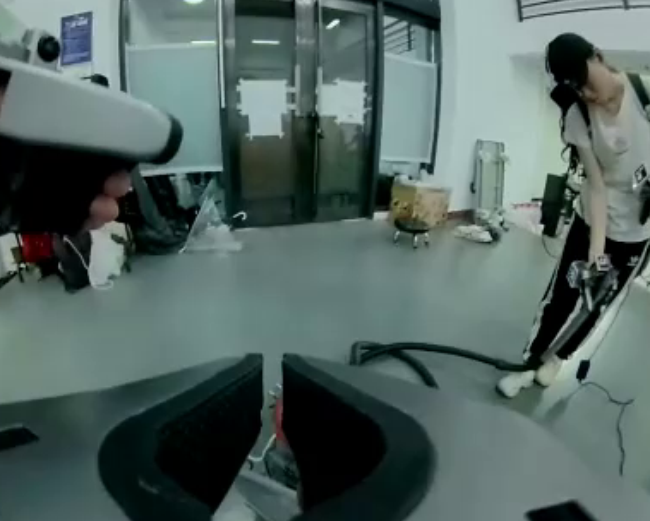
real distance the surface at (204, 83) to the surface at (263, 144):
0.83 meters
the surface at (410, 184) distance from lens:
2.85 meters
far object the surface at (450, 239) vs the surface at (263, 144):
the surface at (450, 239)
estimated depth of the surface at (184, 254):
2.03 meters
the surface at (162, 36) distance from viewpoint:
1.52 meters
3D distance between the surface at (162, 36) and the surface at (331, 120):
1.90 meters
